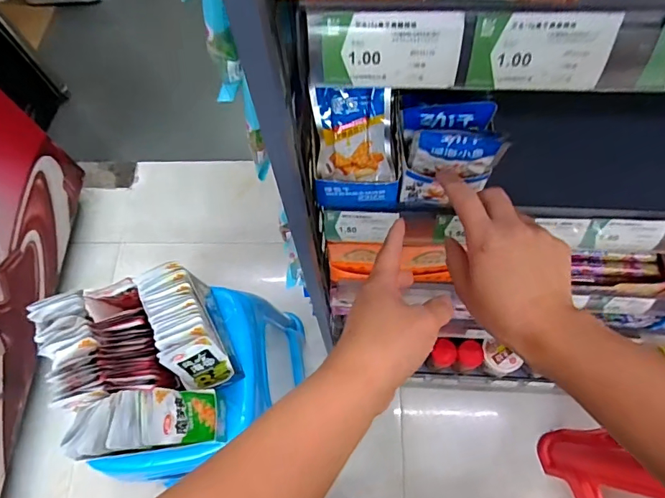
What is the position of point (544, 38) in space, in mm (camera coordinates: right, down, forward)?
(108, -108, 236)

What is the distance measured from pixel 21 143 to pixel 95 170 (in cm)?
39.6

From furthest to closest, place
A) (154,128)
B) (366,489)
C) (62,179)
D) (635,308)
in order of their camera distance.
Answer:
(154,128) → (62,179) → (366,489) → (635,308)

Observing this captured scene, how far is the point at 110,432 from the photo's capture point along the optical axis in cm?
57.5

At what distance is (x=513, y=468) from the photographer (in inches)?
43.51

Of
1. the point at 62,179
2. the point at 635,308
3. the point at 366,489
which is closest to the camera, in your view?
the point at 635,308

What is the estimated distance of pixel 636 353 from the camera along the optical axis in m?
0.266

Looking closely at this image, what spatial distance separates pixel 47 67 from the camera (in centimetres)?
151.1

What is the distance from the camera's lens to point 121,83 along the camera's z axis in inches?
60.43

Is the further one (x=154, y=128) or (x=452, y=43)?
(x=154, y=128)

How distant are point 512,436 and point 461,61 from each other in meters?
1.108

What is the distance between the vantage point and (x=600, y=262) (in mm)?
620

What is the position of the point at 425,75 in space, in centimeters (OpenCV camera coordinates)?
(5.2, -9.6, 25.5)

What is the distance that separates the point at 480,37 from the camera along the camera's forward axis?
0.783 ft

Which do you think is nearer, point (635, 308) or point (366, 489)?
point (635, 308)

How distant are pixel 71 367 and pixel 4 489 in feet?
2.213

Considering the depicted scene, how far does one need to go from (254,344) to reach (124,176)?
93.5 centimetres

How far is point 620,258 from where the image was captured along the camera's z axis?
61.5 centimetres

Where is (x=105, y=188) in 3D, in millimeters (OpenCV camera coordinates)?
(-705, -189, 1435)

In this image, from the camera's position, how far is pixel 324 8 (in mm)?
236

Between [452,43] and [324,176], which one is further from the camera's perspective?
[324,176]

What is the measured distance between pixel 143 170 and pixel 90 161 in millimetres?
202

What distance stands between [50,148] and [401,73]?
121.5cm
